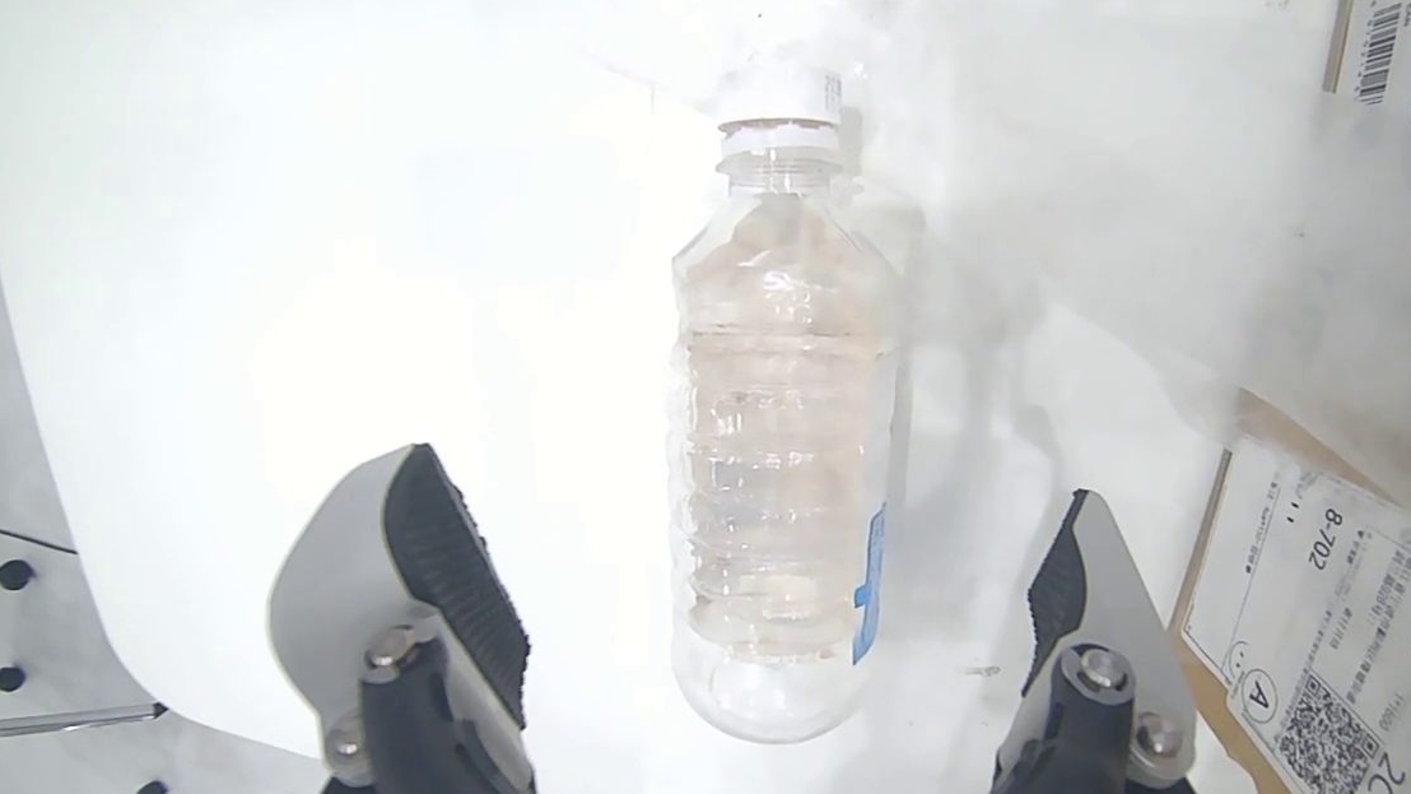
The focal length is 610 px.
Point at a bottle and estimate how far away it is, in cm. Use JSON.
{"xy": [786, 351], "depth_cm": 14.1}
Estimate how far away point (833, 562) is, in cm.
16.5
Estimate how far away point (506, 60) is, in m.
0.178
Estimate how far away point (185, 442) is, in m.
0.248
